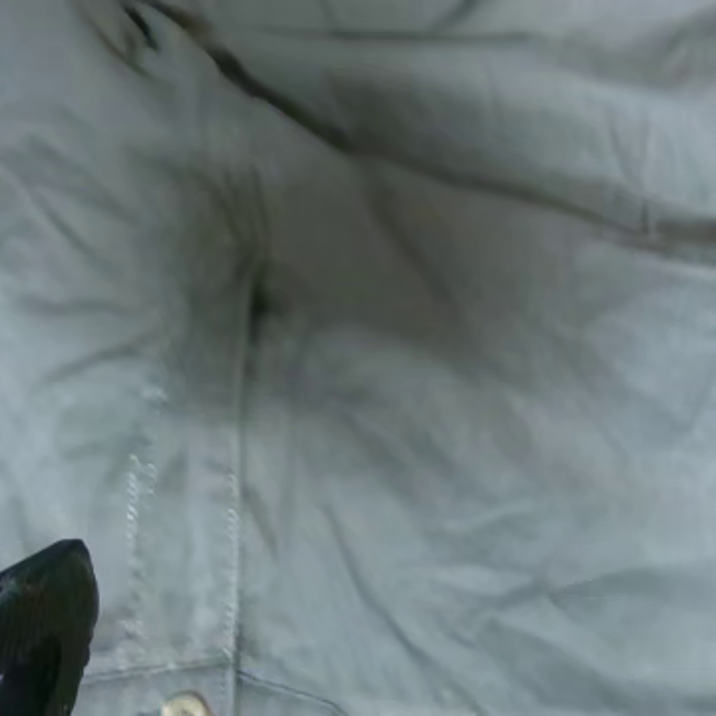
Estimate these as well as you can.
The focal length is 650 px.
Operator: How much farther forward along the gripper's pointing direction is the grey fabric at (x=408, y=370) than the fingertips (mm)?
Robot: 166
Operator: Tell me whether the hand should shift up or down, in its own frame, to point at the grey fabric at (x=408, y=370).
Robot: down
